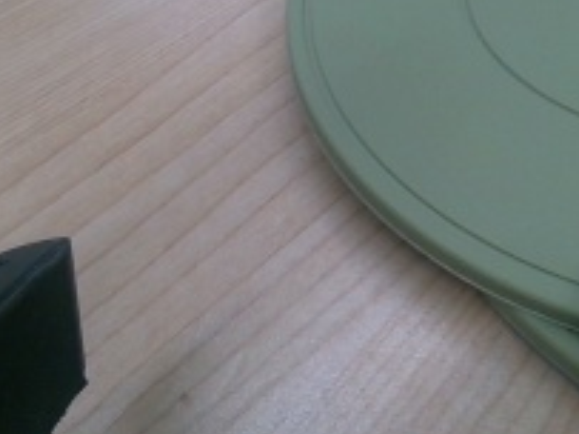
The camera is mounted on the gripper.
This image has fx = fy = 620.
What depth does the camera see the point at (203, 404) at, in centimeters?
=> 11.1 cm
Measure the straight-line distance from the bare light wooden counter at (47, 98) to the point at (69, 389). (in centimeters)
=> 9.1 cm
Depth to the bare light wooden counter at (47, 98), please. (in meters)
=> 0.154 m
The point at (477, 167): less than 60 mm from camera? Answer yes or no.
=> no
